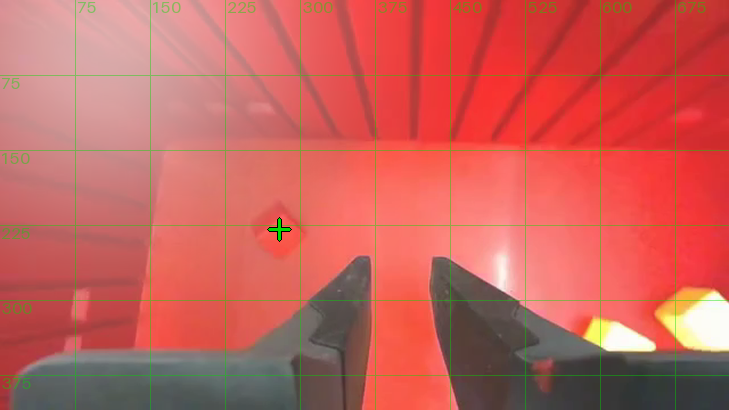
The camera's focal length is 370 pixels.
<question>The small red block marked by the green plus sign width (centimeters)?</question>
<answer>roughly 4.1 cm</answer>
